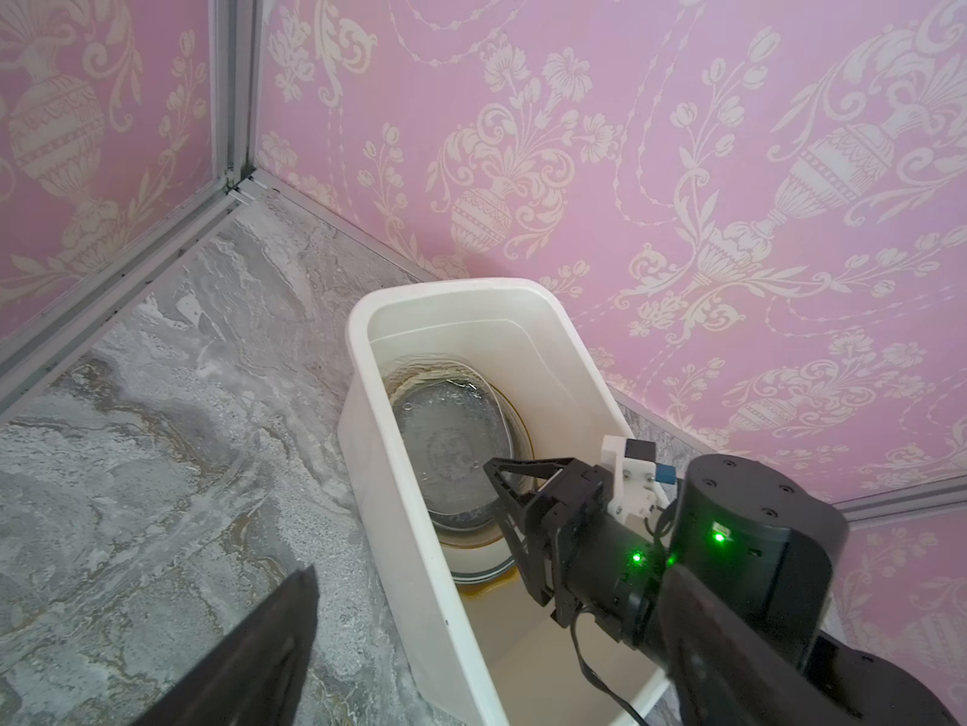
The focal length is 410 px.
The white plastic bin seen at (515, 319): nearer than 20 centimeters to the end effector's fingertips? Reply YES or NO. NO.
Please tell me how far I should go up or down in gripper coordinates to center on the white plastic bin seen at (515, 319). Down 7.9 centimeters.
